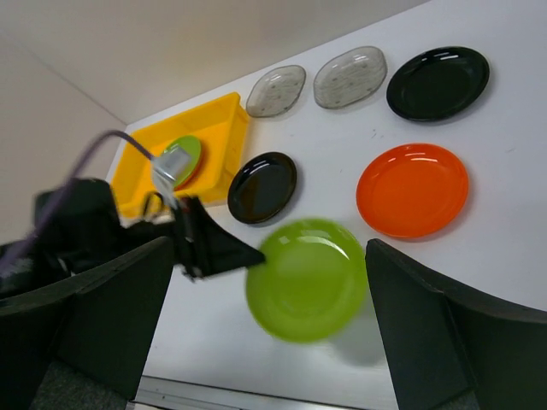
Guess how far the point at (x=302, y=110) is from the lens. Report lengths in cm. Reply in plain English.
That's 68 centimetres.
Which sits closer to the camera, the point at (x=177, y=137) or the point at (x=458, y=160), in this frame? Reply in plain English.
The point at (x=458, y=160) is nearer.
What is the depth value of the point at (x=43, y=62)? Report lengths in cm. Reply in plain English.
It's roughly 89 centimetres from the lens.
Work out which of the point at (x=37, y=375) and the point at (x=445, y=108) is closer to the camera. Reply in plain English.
the point at (x=37, y=375)
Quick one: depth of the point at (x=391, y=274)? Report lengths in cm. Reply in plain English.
Its depth is about 12 centimetres.
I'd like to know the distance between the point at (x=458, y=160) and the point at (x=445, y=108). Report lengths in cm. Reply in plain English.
Around 10 centimetres.
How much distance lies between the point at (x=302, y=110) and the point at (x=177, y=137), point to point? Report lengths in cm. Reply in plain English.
I'd say 37 centimetres.
